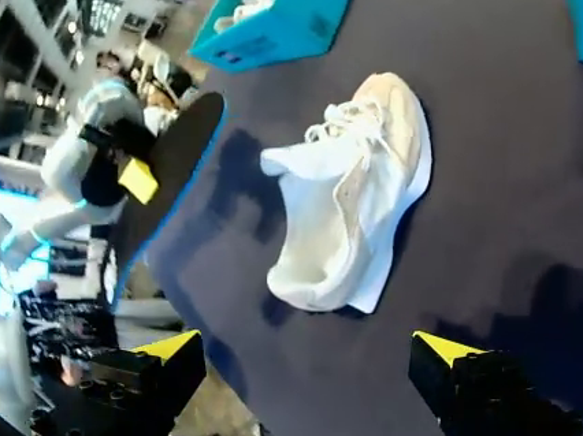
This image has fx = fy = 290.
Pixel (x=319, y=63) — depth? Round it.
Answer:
47cm
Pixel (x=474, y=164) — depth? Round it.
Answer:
26cm
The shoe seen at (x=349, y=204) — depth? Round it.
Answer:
24cm
